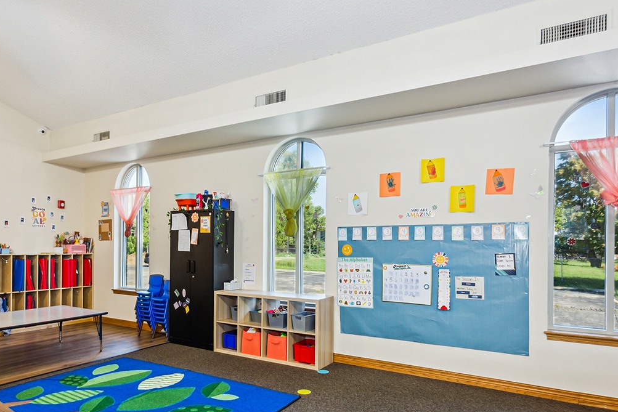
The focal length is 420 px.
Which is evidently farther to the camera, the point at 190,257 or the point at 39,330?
the point at 39,330

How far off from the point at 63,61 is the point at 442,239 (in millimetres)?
4835

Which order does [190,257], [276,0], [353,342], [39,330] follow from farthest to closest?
[39,330]
[190,257]
[353,342]
[276,0]

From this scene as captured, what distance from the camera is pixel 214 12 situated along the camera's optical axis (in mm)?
3872

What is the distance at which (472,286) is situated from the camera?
3839mm

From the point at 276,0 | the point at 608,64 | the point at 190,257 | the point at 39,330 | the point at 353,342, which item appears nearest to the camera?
the point at 608,64

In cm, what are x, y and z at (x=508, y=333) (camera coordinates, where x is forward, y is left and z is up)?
(364, -180, -115)

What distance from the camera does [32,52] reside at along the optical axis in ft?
16.8

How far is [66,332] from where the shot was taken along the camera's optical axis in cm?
629

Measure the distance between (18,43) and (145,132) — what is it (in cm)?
160

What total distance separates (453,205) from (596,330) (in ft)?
5.22

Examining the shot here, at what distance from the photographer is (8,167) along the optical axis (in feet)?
21.6

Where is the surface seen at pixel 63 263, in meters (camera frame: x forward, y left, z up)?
(6.88, 3.92, -0.93)

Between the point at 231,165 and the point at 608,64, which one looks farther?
the point at 231,165

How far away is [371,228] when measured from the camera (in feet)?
14.6

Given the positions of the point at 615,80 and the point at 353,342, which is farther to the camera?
the point at 353,342

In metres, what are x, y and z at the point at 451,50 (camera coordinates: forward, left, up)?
(3.45, -1.20, 1.31)

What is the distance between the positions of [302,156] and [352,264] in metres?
1.54

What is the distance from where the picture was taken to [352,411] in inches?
127

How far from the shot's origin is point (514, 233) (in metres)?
3.67

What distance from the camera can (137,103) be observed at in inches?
227

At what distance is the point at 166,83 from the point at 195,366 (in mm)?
3301

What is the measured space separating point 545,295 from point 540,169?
3.66ft
